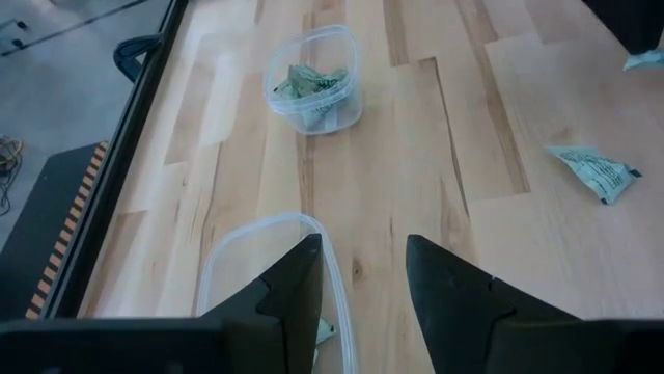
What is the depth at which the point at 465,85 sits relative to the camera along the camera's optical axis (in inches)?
11.46

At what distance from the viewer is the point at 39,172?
1995 millimetres

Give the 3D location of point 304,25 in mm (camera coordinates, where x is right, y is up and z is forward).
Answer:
(-37, 201, 410)

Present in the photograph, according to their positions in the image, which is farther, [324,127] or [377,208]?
[324,127]

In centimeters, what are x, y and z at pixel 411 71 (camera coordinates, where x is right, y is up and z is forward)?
(7.3, 11.3, 31.9)

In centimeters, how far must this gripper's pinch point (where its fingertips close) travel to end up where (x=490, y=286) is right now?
4.5

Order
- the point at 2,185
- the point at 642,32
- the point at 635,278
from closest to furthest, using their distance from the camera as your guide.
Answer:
the point at 635,278 → the point at 642,32 → the point at 2,185

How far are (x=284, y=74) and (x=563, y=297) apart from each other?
1.073 ft

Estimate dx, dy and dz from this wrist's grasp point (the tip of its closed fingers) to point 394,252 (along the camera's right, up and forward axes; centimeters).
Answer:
(3.3, -2.6, 13.5)

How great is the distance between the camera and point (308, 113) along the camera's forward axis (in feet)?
1.03

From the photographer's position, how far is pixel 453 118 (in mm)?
280

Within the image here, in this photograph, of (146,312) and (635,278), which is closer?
(635,278)

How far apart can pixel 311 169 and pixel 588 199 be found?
207 mm

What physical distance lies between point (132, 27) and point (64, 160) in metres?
1.21

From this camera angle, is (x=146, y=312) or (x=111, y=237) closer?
(x=146, y=312)

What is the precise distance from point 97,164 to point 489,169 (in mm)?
2128

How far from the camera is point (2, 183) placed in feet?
6.81

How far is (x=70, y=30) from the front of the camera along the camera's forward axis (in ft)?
9.44

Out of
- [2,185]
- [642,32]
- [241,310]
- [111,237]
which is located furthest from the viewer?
[2,185]

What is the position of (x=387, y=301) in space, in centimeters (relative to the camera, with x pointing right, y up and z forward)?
(3.6, -7.6, 23.0)

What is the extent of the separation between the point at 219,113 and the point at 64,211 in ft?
6.13

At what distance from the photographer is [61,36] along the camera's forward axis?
287.2 centimetres

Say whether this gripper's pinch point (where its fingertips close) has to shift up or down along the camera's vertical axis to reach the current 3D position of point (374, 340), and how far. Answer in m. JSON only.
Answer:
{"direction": "down", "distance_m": 0.080}

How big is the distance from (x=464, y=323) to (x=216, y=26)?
0.52 m

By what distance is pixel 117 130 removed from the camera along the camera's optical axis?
399 millimetres

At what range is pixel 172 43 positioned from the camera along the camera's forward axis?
0.49m

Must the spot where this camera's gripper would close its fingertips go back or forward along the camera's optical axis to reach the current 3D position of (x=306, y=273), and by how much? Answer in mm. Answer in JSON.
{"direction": "back", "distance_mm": 33}
